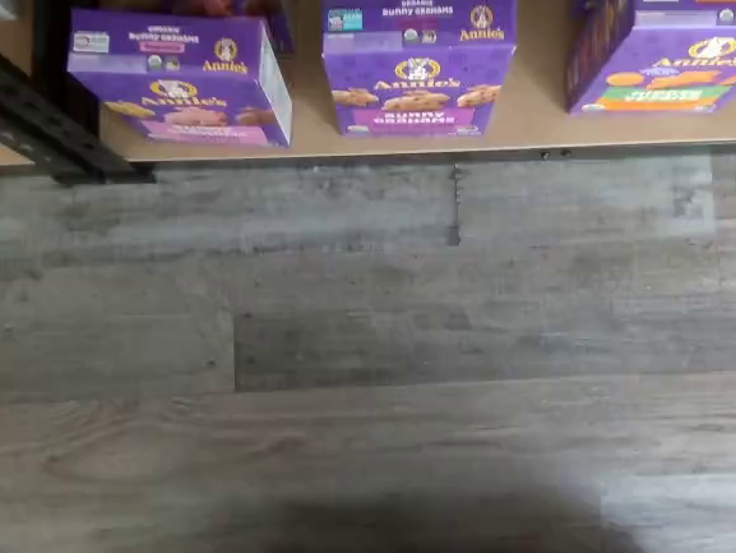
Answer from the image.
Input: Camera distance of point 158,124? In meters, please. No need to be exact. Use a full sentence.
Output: Relative to the camera, point 158,124 sits at a depth of 0.68 m.
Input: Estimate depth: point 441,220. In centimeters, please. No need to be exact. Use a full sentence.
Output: From where the picture was taken, point 441,220 is about 81 cm away.
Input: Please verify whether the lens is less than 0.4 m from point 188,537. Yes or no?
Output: No.
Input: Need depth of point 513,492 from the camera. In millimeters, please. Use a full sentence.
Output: Point 513,492 sits 770 mm from the camera.
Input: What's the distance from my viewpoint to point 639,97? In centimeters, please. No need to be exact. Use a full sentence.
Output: The distance from the camera to point 639,97 is 69 cm.
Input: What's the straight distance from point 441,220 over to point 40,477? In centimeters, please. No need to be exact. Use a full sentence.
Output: Measured point to point, point 441,220 and point 40,477 are 49 cm apart.
